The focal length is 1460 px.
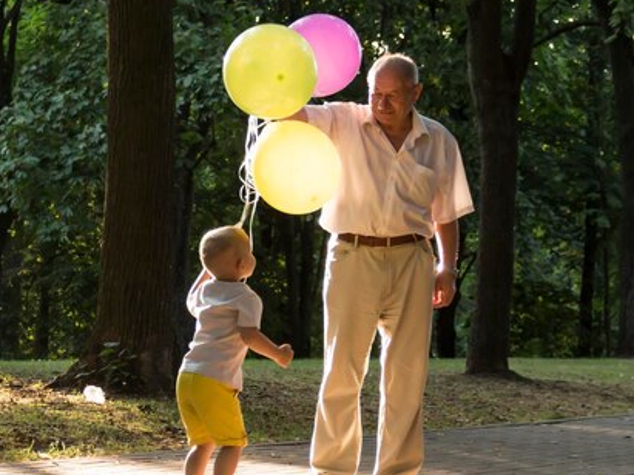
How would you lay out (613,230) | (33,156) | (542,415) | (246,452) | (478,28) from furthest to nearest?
(613,230) → (33,156) → (478,28) → (542,415) → (246,452)

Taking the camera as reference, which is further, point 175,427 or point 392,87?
point 175,427

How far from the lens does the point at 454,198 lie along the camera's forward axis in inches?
302

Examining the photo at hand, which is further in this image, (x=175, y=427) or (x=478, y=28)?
(x=478, y=28)

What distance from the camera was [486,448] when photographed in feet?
35.9

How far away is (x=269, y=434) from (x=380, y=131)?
4610 millimetres

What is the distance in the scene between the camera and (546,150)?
32585 mm

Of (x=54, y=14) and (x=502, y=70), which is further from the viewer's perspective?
(x=54, y=14)

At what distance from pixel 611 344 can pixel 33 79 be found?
28090mm

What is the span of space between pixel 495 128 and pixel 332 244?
11.6 m

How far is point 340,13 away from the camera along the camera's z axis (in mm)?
28985

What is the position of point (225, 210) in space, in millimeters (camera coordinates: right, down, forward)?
(-2164, -642, 34736)

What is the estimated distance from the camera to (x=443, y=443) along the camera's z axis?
442 inches

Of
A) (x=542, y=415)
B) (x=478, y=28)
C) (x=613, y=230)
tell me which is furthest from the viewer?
(x=613, y=230)

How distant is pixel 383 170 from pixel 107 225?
583 cm

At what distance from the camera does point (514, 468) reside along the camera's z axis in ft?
31.8

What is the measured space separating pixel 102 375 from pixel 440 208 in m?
5.80

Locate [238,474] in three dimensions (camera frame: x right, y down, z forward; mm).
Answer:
(-468, 1407, 8698)

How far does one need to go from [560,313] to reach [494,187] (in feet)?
82.3

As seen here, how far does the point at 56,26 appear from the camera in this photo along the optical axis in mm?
23303

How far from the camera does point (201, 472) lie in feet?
22.7

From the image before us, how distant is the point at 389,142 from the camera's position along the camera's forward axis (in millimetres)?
7519

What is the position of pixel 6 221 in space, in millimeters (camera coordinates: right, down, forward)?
(-5996, -313, 28161)
